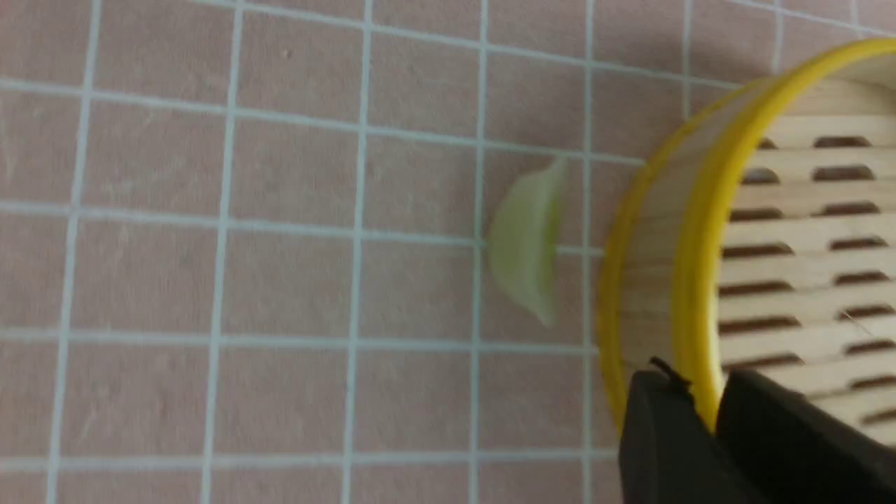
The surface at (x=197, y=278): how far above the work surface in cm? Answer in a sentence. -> Its height is 0.0cm.
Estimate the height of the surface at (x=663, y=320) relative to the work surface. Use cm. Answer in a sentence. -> Its height is 5.8cm.
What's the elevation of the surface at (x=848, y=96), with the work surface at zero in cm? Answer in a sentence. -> It's 2.9cm up.
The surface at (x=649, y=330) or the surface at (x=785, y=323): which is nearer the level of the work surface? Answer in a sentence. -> The surface at (x=785, y=323) is lower.
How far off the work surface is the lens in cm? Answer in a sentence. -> The camera is at 24.1cm.
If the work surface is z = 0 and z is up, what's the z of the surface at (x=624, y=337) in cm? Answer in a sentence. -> It's 2.9cm up.
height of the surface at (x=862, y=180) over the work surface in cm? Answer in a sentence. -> Its height is 2.7cm.
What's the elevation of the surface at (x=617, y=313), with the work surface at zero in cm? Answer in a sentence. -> It's 2.2cm up.
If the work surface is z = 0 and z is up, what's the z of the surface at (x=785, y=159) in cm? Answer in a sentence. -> Its height is 2.9cm.
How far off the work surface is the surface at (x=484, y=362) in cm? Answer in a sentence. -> It's 0.0cm up.
